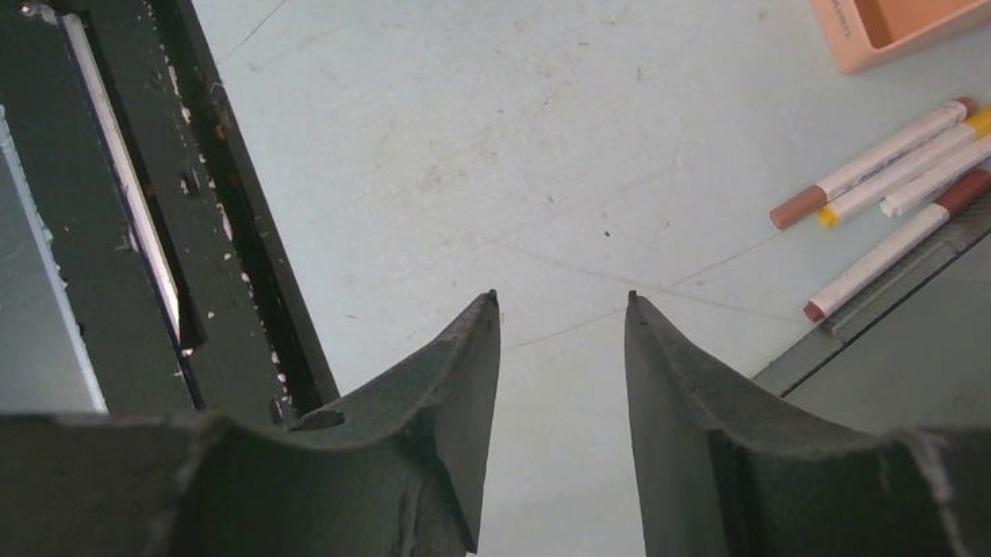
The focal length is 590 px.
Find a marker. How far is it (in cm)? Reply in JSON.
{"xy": [957, 107], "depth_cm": 31.5}
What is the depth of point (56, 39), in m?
0.374
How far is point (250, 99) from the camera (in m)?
0.366
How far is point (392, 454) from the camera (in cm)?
5.7
